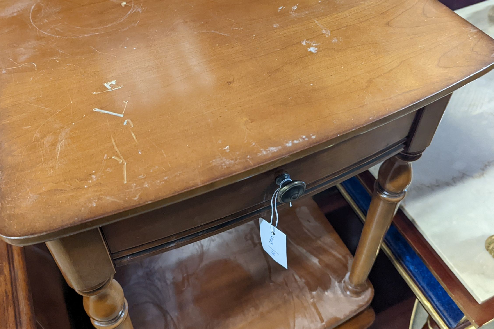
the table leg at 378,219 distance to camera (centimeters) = 66
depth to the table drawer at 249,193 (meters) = 0.51
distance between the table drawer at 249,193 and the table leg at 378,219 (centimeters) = 23
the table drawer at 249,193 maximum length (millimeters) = 306
